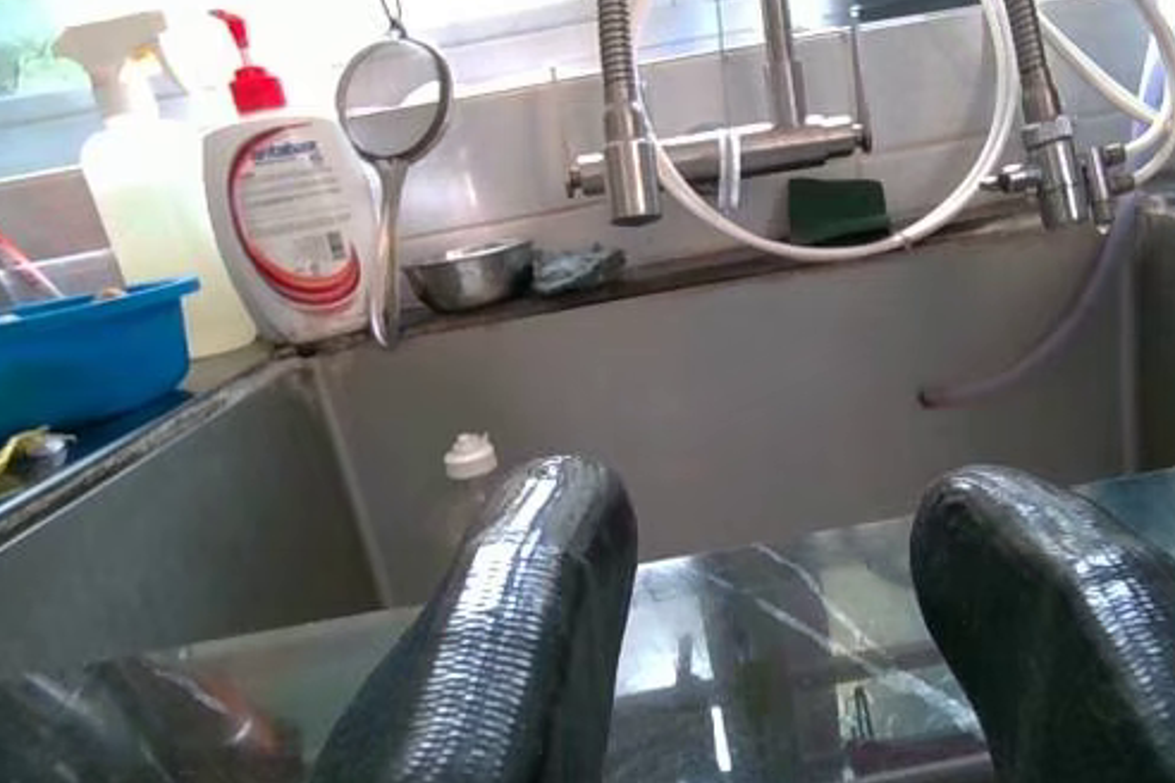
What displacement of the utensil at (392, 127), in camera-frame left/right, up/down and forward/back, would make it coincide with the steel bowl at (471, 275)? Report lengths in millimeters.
53 millimetres right, 94 millimetres down and 13 millimetres back
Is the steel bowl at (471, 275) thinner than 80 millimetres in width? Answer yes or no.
Yes
